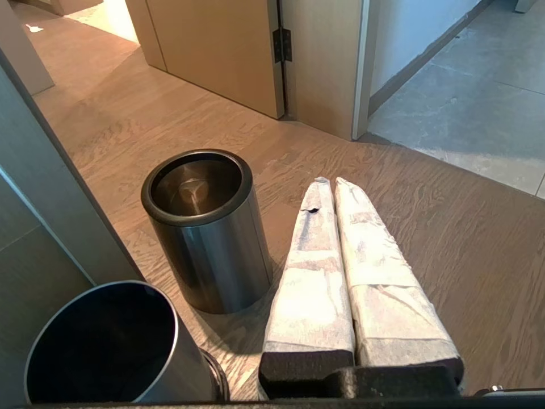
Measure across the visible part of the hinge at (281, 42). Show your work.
True size ≈ 9.5 cm
Endpoints: (281, 28), (282, 60)
Apparent size = sqrt((282 - 281)^2 + (60 - 28)^2) = 32 px
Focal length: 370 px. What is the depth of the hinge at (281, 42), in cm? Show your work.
Distance from the camera = focal length * true size / apparent size = 370 * 9.5 / 32 = 109.8 cm
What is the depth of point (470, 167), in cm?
113.4
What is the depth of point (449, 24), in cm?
167.6
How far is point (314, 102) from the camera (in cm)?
122.0
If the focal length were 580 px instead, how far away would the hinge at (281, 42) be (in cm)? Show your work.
Distance from the camera = focal length * true size / apparent size = 580 * 9.5 / 32 = 172.2 cm
